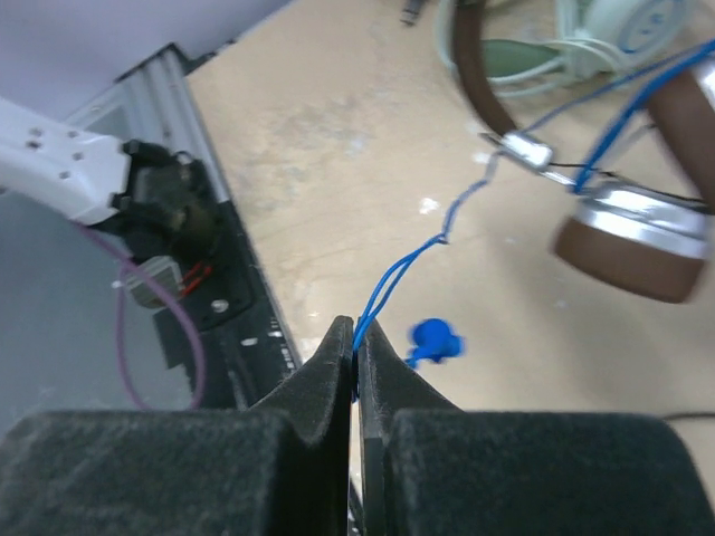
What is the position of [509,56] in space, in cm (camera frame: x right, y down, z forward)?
(14.0, -19.5, 44.6)

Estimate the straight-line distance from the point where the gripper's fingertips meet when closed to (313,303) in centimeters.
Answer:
33.6

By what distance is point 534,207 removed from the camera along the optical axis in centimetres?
43.9

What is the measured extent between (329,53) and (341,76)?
4.0 cm

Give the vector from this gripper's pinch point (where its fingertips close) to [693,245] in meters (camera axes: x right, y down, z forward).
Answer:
(0.156, -0.028, 0.072)

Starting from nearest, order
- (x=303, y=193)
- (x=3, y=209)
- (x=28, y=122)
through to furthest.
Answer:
(x=28, y=122), (x=303, y=193), (x=3, y=209)

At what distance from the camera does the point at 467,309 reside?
432 mm

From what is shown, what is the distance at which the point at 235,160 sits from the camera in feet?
1.85

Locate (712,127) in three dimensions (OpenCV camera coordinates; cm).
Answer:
(15.5, -6.1, 21.0)

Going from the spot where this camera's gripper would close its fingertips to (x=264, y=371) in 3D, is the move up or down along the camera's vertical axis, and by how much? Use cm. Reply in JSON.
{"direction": "down", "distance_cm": 8.3}

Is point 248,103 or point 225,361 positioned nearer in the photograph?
point 225,361

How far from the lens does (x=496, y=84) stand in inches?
17.53

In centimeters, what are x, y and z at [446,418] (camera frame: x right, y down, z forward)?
(0.6, 1.1, 3.4)

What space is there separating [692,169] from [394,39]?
0.40m

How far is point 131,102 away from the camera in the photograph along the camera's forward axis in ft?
2.10

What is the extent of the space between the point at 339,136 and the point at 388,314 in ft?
0.67

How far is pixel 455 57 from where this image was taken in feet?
0.91

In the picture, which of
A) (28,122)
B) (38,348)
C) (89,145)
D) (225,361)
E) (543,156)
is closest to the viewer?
(543,156)

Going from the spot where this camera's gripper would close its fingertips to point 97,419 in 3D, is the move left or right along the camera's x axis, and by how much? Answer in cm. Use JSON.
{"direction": "left", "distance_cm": 1.8}

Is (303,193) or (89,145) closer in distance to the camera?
(89,145)

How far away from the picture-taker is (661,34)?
407 mm

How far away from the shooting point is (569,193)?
432 mm

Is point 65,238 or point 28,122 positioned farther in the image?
point 65,238

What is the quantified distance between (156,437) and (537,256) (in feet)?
1.41

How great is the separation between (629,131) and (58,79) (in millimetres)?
669

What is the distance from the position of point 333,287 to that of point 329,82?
9.55 inches

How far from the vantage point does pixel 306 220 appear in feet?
1.68
